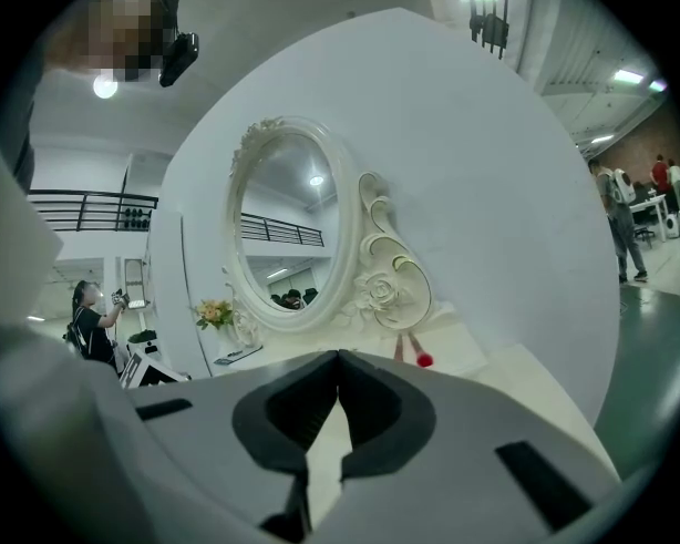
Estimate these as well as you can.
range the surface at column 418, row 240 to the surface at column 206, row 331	116.6 centimeters
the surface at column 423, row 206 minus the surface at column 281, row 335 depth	-15.0 centimeters
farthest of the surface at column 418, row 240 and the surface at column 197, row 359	the surface at column 197, row 359
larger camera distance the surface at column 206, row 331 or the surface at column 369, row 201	the surface at column 206, row 331
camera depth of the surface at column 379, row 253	30.5 centimeters
